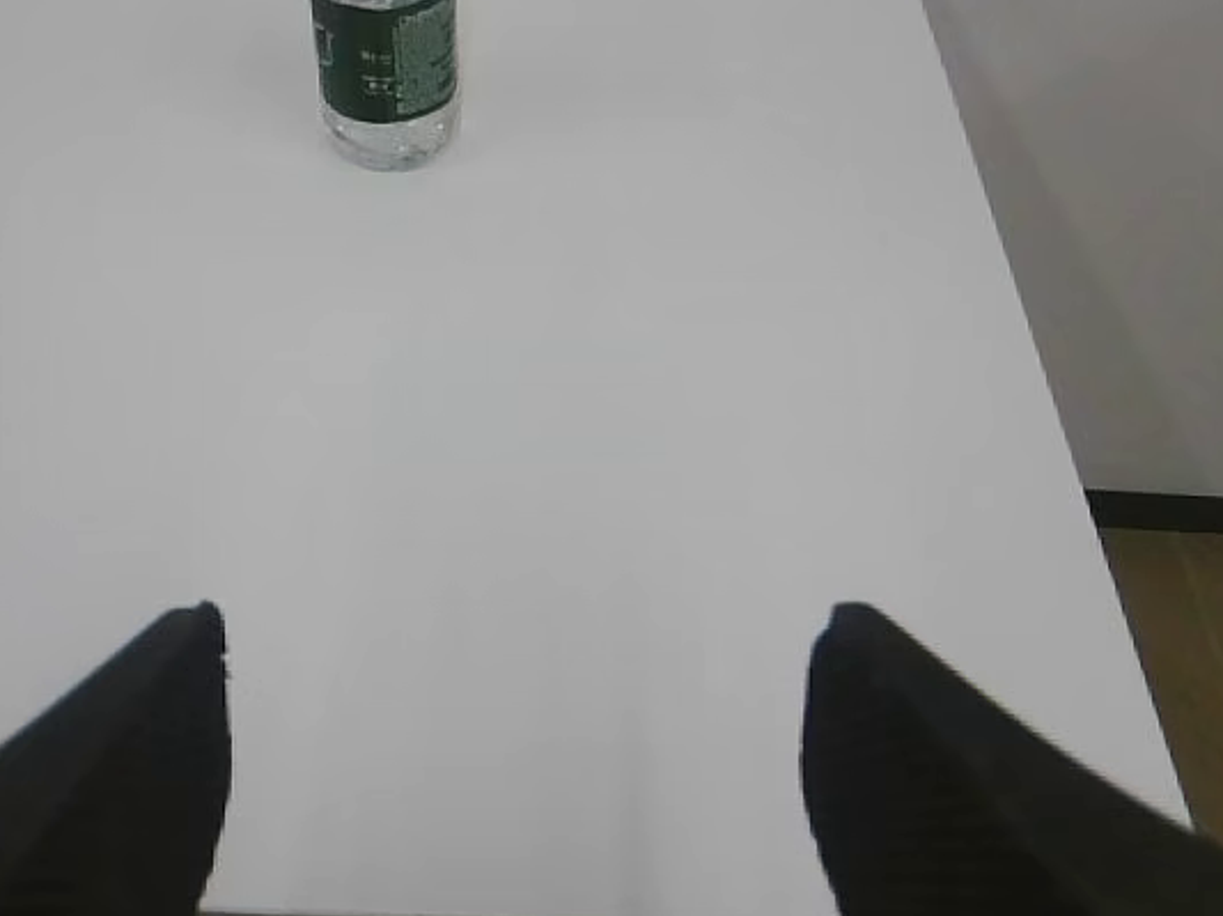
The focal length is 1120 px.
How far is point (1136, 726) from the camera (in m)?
0.365
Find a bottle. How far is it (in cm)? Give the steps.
Pixel: (384, 42)
Endpoints: (314, 36), (456, 32)
Size in the image = √((456 − 314)² + (36 − 32)²) = 142 px
Physical size ≈ 5.9 cm
Depth = focal length × physical size / size in the image = 1120 × 5.9 / 142 = 46.5 cm
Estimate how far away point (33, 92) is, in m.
0.529
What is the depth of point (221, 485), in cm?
40.5
